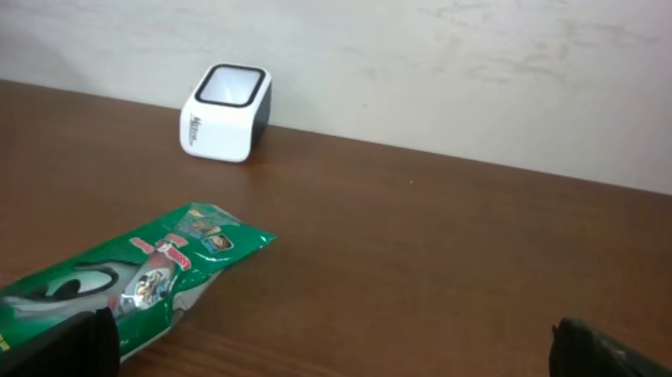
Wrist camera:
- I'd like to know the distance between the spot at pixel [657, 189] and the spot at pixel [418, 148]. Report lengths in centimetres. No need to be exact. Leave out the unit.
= 32
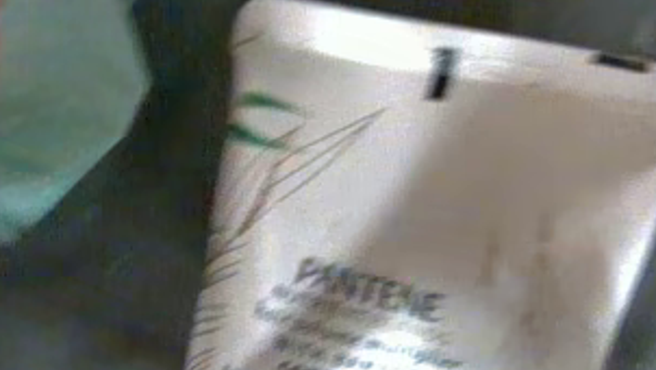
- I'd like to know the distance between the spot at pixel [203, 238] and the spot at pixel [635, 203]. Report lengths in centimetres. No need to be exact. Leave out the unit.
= 8
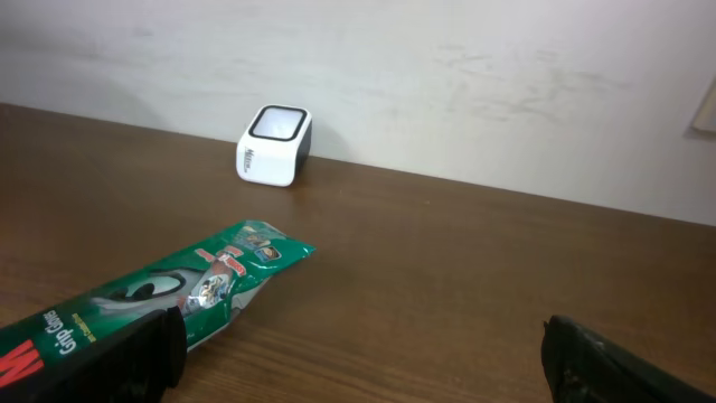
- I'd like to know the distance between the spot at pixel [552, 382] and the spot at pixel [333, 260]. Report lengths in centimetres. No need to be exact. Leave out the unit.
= 33
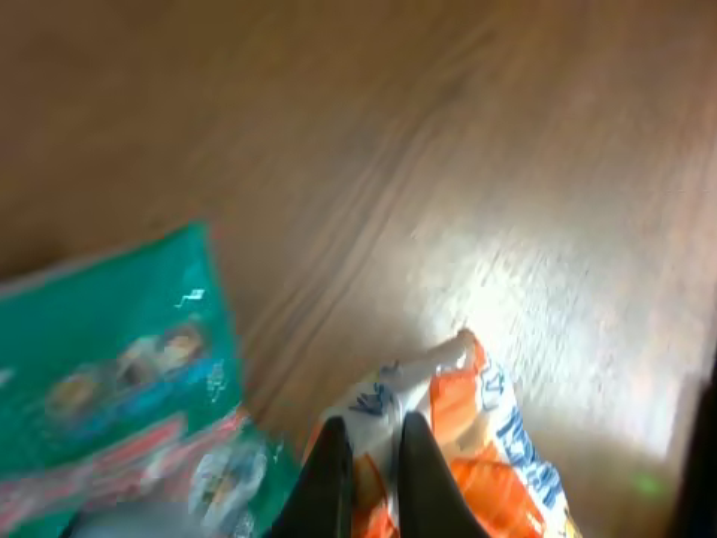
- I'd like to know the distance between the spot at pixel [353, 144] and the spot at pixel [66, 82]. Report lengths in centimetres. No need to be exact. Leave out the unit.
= 13
